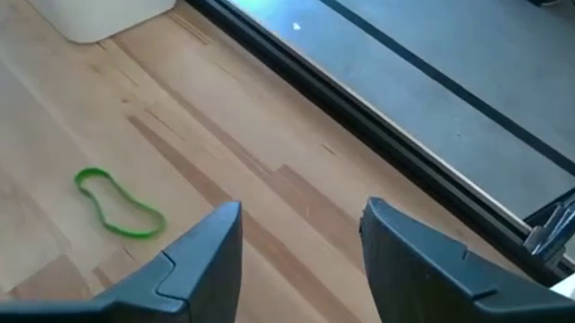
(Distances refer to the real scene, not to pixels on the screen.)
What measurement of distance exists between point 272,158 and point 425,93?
4.975ft

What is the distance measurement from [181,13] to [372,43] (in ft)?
5.042

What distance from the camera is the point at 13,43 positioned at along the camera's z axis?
1.143 feet

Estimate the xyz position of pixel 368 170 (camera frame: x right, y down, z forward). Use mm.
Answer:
(68, 8, 351)

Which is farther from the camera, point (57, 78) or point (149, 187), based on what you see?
point (57, 78)

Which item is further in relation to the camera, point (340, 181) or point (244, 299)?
point (340, 181)

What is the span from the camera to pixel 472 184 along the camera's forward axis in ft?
1.145

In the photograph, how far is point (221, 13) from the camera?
0.401 meters

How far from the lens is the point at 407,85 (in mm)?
1719

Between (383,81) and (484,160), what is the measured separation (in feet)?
1.618

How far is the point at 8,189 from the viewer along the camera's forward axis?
0.276 metres

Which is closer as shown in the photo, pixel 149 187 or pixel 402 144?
pixel 149 187

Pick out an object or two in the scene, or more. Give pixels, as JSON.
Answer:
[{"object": "single green band", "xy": [119, 203]}]

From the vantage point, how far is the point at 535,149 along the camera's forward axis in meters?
1.651

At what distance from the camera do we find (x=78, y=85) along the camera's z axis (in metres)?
0.338

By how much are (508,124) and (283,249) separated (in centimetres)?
168.9

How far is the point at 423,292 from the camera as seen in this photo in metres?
0.073

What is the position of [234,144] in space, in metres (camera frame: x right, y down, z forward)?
(-0.044, -0.014, 0.338)
